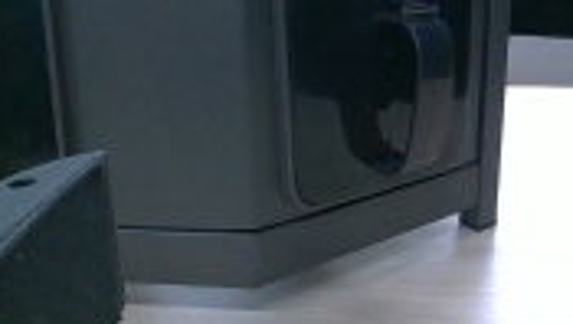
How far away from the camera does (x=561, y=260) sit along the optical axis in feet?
0.780

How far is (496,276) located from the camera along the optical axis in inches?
8.93

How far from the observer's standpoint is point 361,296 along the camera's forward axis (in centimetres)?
21.8

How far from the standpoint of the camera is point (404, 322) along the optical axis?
0.668 ft

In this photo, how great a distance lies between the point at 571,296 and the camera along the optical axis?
21.3 cm

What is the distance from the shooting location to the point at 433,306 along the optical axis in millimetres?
212
